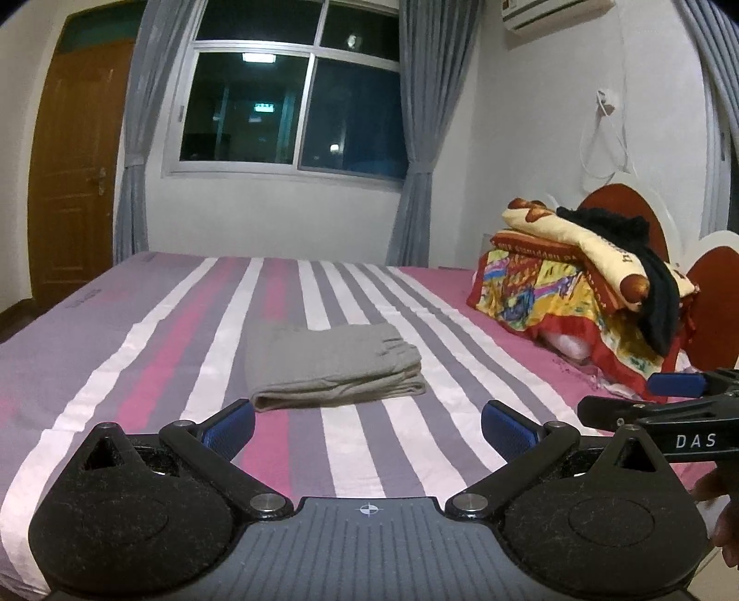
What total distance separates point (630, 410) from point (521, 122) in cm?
198.9

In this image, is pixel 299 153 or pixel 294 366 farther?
pixel 299 153

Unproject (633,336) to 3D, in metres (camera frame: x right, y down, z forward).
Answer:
(0.687, 0.048, 0.688)

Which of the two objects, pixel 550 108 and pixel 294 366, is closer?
pixel 294 366

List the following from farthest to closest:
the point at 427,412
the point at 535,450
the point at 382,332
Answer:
the point at 382,332 → the point at 427,412 → the point at 535,450

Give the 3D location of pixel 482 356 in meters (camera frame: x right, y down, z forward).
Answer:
(0.268, 0.089, 0.763)

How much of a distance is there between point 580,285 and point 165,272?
1.30 m

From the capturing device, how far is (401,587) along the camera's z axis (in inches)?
1.55

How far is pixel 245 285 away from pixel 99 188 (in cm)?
144.0

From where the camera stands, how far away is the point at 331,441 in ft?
1.47

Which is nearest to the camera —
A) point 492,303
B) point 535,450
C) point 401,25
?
point 535,450

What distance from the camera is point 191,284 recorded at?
0.97 meters

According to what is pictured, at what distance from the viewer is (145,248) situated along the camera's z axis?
1674mm

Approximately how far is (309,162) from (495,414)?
2.15 meters

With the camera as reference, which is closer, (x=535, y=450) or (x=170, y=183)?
(x=535, y=450)

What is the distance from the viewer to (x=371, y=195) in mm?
2124

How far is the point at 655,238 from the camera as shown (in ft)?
2.48

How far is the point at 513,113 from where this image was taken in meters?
1.63

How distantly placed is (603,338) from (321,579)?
3.046ft

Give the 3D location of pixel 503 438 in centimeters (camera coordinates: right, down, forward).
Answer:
(5.0, 4.4, 11.3)

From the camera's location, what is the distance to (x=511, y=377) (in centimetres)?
67.8

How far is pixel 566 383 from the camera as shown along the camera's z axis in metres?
0.68

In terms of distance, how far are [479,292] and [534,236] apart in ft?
0.98
